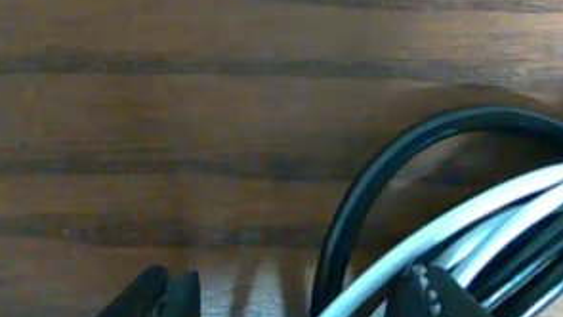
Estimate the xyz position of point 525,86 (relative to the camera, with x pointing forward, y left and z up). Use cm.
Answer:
(11.2, -4.5, 1.3)

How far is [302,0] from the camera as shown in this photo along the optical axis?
0.10 m

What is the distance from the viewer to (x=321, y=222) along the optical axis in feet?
0.35

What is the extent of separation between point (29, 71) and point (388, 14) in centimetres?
5.8

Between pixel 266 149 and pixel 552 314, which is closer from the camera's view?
pixel 266 149

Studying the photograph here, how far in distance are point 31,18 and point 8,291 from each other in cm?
4.1

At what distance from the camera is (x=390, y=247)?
0.11 m

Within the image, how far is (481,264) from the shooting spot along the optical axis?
4.01 inches

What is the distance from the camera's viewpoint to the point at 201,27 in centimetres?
9.6

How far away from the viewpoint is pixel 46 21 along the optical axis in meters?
0.09

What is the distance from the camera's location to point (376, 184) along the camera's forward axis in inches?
4.10

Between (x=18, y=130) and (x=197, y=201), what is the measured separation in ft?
0.10

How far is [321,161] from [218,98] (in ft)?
0.07

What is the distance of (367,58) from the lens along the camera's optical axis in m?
0.10

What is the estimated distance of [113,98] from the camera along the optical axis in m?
0.10

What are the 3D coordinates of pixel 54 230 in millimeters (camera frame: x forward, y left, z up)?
(97, 35, -11)

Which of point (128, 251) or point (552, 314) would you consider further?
point (552, 314)

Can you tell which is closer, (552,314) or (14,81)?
(14,81)

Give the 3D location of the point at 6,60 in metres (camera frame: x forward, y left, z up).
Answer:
(0.090, 0.040, 0.014)

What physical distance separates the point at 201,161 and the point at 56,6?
3.2 centimetres
